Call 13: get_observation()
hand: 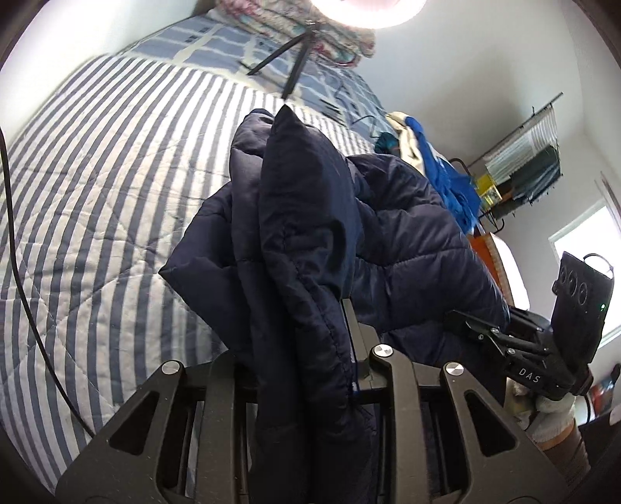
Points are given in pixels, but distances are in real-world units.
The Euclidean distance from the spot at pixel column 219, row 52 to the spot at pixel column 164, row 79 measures 0.265 meters.
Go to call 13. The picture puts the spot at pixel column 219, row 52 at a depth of 0.425 meters.
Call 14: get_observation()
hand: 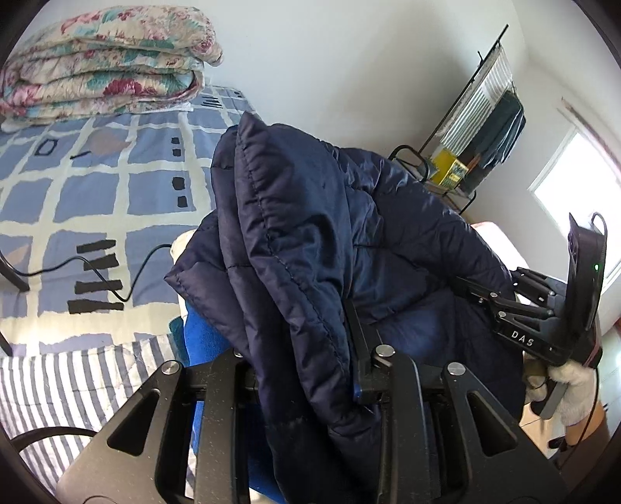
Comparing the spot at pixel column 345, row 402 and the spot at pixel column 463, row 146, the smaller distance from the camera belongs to the spot at pixel column 345, row 402.
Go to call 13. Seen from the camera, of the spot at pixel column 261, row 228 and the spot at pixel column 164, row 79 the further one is the spot at pixel column 164, row 79.
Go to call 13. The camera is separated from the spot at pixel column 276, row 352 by 0.069 meters.
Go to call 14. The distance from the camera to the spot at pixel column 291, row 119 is 1.160 meters.
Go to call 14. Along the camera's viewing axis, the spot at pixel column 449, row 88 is 1.317 meters out.
